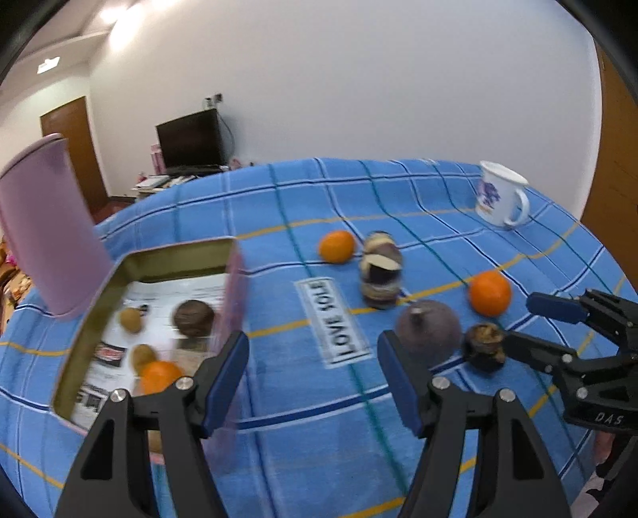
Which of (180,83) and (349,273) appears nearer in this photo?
(349,273)

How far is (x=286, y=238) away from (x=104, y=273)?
26.7 cm

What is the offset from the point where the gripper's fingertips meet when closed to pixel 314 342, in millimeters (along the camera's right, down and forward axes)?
(2, 21, 58)

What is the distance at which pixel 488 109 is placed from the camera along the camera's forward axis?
771mm

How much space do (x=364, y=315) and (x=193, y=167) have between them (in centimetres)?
195.4

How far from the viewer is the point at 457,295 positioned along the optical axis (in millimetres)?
219

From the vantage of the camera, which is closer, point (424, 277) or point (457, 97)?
point (424, 277)

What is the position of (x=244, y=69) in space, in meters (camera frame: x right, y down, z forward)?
(-0.449, -1.331, 1.133)

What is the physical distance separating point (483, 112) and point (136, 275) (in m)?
1.454

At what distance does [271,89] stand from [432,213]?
1.399 metres

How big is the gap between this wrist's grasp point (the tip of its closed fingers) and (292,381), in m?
0.057

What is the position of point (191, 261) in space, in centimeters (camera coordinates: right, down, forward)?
(-13.1, -1.2, 24.1)

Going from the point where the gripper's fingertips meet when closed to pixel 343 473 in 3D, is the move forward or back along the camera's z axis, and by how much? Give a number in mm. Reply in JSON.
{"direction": "back", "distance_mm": 21}

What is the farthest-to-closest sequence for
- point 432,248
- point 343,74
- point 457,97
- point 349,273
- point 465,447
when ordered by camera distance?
1. point 343,74
2. point 457,97
3. point 432,248
4. point 349,273
5. point 465,447

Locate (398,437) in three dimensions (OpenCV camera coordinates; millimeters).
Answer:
(56, 106, 124)

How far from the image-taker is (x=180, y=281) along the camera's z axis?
246mm

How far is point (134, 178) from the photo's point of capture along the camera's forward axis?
2310mm

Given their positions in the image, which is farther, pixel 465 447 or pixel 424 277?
pixel 424 277

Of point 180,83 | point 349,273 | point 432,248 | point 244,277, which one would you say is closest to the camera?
point 244,277

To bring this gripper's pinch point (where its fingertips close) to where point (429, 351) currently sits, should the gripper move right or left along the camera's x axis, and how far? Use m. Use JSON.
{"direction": "right", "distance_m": 0.079}

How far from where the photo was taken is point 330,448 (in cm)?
12.3

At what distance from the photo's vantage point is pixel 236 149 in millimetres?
1553

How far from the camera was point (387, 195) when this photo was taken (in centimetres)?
37.3

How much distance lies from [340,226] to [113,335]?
0.302 m

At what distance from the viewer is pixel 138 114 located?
1.656 m

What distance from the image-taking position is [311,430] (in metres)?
0.134

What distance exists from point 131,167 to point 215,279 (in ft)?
10.550
